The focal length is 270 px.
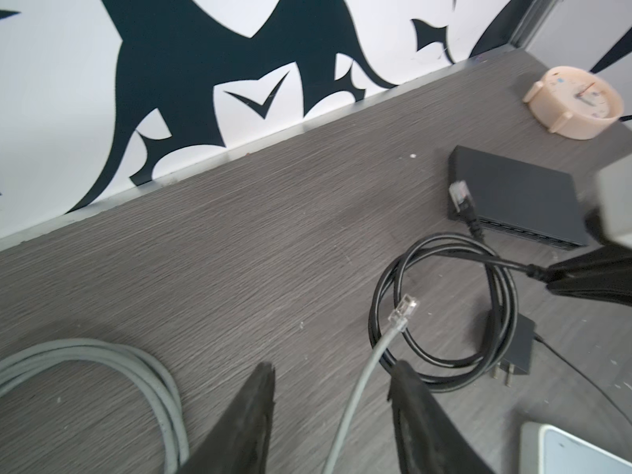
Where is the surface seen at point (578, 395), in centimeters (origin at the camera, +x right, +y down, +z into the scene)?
(25.9, 14.6, 25.2)

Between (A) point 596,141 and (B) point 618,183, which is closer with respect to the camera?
(B) point 618,183

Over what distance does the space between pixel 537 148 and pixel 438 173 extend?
18.5cm

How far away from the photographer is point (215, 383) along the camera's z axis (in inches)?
9.66

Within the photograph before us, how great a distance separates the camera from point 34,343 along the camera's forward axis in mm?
254

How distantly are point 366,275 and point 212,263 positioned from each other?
6.60 inches

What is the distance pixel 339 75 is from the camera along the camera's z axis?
384 millimetres

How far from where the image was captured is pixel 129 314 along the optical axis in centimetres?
26.7

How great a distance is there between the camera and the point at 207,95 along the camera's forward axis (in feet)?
1.024

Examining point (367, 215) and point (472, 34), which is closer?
point (367, 215)

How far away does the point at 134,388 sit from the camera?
24.1 centimetres

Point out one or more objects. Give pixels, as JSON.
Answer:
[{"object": "grey cable", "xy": [359, 386]}]

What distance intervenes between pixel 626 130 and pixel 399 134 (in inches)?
16.34

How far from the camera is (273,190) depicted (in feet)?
1.101

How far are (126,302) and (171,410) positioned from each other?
10.9 cm

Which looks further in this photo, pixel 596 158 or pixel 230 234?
pixel 596 158

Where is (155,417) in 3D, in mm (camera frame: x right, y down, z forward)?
(-132, 139, 233)

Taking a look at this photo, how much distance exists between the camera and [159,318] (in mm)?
267
